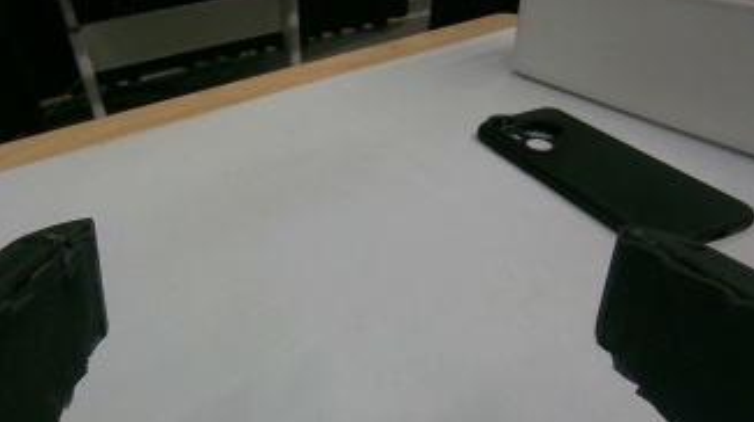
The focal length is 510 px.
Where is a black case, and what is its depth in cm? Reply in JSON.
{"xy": [611, 170], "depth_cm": 32.4}
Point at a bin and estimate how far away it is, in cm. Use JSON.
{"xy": [660, 40], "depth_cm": 36.1}
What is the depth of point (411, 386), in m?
0.214
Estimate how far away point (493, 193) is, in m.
0.326
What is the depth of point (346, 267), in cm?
27.6
